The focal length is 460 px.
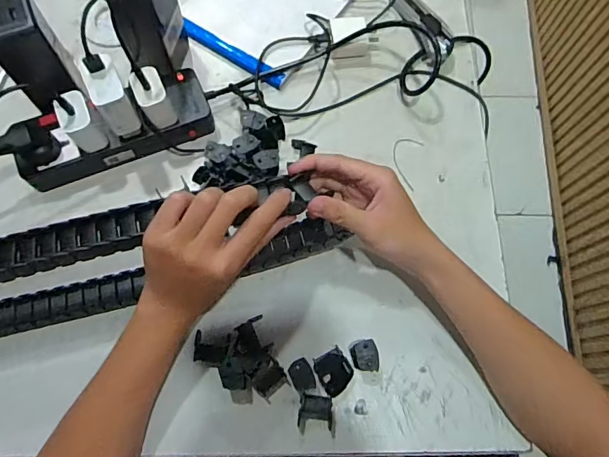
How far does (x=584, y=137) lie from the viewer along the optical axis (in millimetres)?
1368

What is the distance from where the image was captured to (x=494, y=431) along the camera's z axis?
1.402 feet

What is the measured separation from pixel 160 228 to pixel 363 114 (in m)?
0.297

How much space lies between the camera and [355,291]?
46.6cm

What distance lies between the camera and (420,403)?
1.423 feet

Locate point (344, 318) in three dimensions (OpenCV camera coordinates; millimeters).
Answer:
(40, 89, 455)

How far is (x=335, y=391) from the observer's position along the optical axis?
0.423 meters

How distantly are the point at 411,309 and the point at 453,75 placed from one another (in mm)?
297

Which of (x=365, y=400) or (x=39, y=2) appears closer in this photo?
(x=365, y=400)

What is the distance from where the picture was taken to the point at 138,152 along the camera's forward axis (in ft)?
1.601

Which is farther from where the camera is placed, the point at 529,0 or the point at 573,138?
the point at 529,0

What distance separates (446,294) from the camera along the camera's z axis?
41.2 cm

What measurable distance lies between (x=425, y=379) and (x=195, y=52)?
17.68 inches

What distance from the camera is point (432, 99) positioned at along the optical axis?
1.794 ft

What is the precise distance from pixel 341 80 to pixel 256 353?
33.2cm

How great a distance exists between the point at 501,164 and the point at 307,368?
4.497 feet

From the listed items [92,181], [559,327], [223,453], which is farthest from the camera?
[559,327]

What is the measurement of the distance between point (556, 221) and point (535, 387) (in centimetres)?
122.0

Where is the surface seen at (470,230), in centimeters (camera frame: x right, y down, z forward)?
(18.0, 0.2, 49.6)

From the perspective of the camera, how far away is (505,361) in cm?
40.2

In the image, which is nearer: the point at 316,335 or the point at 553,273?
the point at 316,335

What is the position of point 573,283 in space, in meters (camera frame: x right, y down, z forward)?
(0.784, 0.161, 1.333)

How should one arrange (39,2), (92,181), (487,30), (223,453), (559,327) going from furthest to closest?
(487,30)
(559,327)
(39,2)
(92,181)
(223,453)
